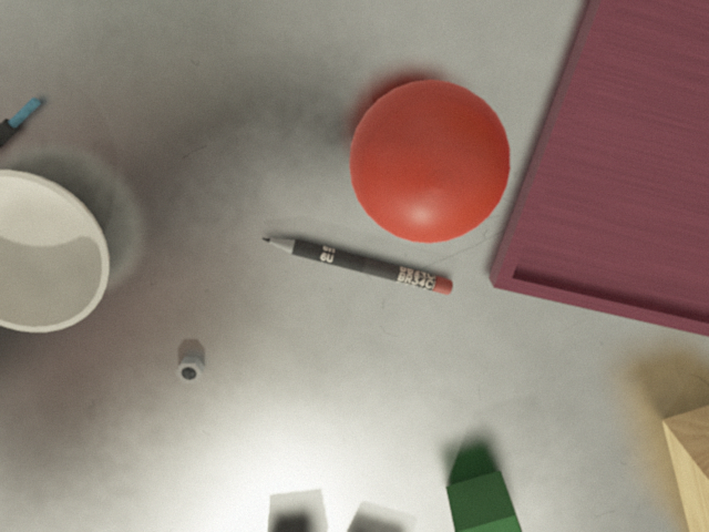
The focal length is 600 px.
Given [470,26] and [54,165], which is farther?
[54,165]

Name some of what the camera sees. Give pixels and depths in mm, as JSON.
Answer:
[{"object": "pen", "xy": [363, 265], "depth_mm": 302}, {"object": "bowl", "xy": [47, 255], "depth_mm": 303}, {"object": "nut", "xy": [186, 375], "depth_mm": 332}, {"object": "ball", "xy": [430, 161], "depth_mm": 222}, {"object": "cube", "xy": [482, 505], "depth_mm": 345}]

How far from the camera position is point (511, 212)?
0.30 m

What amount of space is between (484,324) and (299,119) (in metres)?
0.15

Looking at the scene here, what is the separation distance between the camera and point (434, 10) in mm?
263

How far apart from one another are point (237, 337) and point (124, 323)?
0.200 ft

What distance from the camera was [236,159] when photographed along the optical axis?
0.946 ft

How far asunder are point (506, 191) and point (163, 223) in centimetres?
17.3

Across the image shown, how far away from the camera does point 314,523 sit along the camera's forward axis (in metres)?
0.38

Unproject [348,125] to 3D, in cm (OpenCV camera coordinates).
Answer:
(-0.3, -6.6, 28.3)

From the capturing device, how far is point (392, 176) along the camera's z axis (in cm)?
22.8

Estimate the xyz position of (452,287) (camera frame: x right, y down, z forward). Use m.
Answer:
(0.051, 0.011, 0.308)

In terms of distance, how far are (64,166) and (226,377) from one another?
5.46 inches

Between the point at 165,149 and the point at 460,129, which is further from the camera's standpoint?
the point at 165,149

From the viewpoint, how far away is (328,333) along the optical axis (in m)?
0.33

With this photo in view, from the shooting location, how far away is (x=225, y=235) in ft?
1.00

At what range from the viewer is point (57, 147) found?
11.24 inches

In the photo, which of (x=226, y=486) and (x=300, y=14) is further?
(x=226, y=486)
